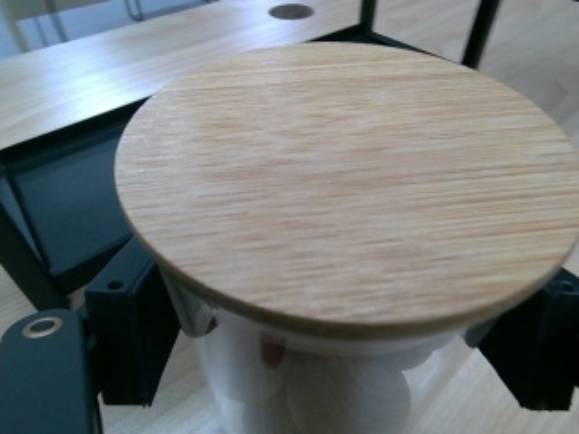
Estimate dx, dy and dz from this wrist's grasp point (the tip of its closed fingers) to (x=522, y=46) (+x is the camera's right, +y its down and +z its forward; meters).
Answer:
(0.234, -0.186, 0.297)

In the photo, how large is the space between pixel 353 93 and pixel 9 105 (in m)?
0.332

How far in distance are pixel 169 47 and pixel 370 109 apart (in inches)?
14.17

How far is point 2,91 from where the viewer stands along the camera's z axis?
0.318 metres

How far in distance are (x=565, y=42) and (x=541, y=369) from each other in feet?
1.561

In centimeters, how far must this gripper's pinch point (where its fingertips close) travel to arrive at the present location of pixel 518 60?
38.4

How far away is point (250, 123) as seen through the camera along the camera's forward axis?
64 mm

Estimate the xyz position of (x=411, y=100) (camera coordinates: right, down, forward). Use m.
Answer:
(0.021, -0.021, 0.069)

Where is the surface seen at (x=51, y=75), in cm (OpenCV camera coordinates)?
(-20.8, -12.4, 33.8)

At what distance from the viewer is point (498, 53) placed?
39.8cm

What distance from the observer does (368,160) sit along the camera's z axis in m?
0.058

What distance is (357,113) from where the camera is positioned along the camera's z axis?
0.218 ft

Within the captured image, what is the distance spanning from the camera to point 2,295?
18.3cm

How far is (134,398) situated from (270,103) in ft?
0.188

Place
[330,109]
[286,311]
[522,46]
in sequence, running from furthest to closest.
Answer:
[522,46] > [330,109] > [286,311]

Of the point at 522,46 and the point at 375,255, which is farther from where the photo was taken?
the point at 522,46

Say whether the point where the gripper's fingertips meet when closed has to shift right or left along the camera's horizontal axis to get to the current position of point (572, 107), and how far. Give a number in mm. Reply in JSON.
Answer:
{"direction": "right", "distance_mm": 218}

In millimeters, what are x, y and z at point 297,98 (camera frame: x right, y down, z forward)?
(1, -21, 69)

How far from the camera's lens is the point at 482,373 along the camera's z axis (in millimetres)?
164

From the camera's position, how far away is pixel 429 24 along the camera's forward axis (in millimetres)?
436

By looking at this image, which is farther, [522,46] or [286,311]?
[522,46]

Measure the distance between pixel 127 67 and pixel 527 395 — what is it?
366 millimetres

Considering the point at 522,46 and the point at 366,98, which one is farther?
the point at 522,46

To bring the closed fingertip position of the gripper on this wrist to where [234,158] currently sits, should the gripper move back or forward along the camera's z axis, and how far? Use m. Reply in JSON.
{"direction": "back", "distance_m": 0.056}

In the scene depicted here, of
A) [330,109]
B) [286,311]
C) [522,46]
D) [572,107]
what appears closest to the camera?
[286,311]

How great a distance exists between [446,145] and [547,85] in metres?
0.363

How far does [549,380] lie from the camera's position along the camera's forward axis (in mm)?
68
